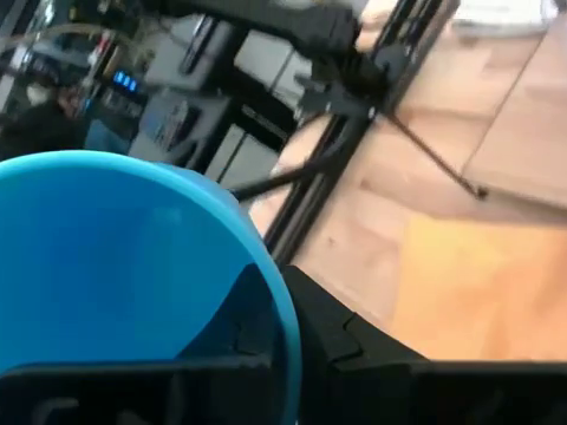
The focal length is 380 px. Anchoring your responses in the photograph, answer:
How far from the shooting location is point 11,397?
1.29 inches

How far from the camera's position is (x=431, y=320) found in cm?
39.7

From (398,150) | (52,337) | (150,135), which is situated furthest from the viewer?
(150,135)

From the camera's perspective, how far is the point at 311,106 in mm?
703

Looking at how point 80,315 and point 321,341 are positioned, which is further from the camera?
point 80,315

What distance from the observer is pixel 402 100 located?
59.0 cm

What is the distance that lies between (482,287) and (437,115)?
25.5cm

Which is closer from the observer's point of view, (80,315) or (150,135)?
(80,315)

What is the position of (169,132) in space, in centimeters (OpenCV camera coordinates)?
(-31.8, -22.1, 103.4)

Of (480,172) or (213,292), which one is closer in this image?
(213,292)

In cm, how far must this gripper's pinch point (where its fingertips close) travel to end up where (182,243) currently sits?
4.3

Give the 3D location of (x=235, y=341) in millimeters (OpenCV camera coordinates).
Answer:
(-8, 22, 63)

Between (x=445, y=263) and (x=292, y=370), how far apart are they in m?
0.361

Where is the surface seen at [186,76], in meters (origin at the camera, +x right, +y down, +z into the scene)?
(-0.254, -0.353, 0.969)

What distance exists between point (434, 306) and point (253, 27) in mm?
446

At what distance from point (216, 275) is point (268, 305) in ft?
0.191

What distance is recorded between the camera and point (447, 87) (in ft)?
1.776

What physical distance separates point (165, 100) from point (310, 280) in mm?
1091

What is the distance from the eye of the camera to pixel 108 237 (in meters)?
0.126

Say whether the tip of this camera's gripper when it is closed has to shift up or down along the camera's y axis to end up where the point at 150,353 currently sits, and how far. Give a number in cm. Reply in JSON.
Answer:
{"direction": "down", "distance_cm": 3.1}

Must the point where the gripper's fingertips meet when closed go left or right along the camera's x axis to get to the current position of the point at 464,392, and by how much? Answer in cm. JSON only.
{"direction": "right", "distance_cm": 1.8}

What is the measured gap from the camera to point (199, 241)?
0.433ft

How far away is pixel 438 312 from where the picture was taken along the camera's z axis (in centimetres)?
39.5

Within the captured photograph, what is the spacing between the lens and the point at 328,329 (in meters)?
0.070

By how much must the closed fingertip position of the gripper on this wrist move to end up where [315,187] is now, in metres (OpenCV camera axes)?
(0.051, -0.060, 0.519)

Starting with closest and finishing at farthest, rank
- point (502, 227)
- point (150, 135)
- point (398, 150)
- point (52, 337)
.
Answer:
point (52, 337) < point (502, 227) < point (398, 150) < point (150, 135)

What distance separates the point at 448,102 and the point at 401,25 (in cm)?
19.8
